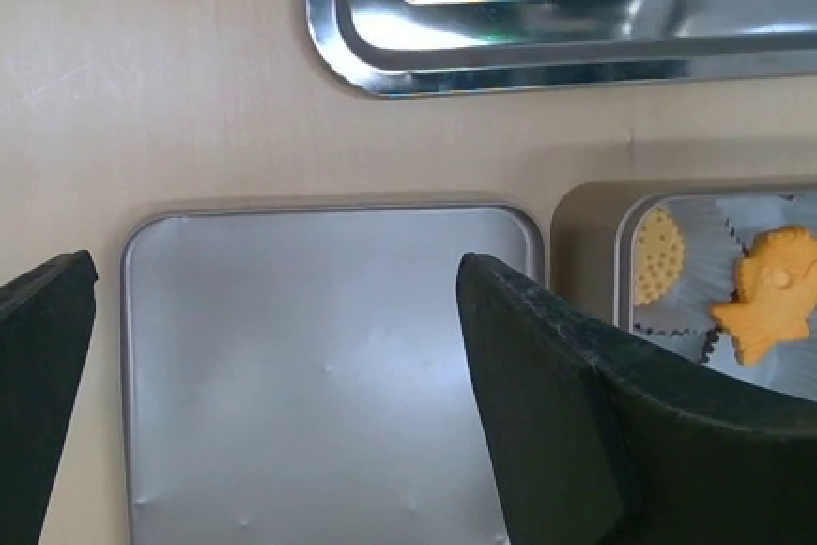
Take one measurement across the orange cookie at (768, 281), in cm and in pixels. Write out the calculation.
Real span ≈ 4.2 cm
Edges: (751, 248), (798, 338)
Span in pixels = sqrt((798 - 751)^2 + (338 - 248)^2) = 102 px
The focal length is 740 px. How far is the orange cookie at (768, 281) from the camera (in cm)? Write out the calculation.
Distance = focal length * real span / span in pixels = 740 * 4.2 / 102 = 30.5 cm
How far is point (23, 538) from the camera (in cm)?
11.1
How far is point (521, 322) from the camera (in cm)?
10.8
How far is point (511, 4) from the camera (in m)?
0.32
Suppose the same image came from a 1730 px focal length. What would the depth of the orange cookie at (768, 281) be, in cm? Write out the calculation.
Distance = focal length * real span / span in pixels = 1730 * 4.2 / 102 = 71.2 cm
